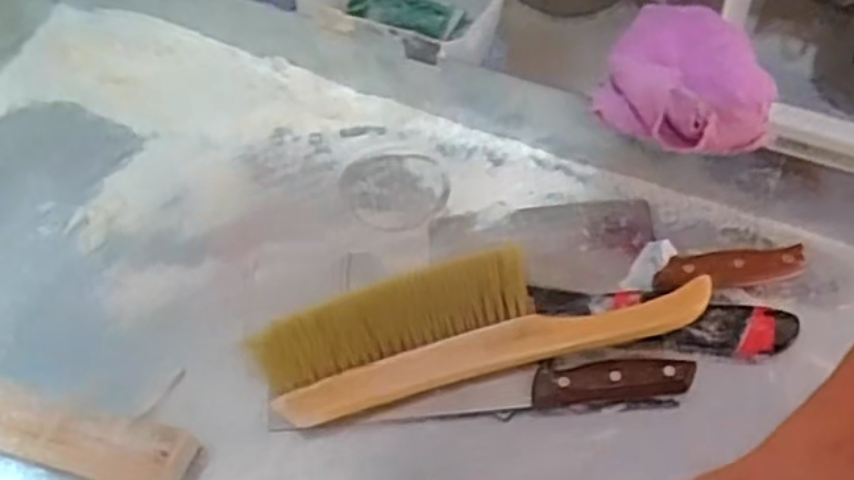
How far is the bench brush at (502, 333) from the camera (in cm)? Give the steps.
Opposite edges: (272, 398), (712, 280)
Physical size across the line of sight ≈ 35.4 cm
Apparent size = √((712 − 272)² + (398 − 280)²) = 456 px
Focal length ≈ 870 px
Depth = focal length × physical size / apparent size = 870 × 35.4 / 456 = 67.5 cm
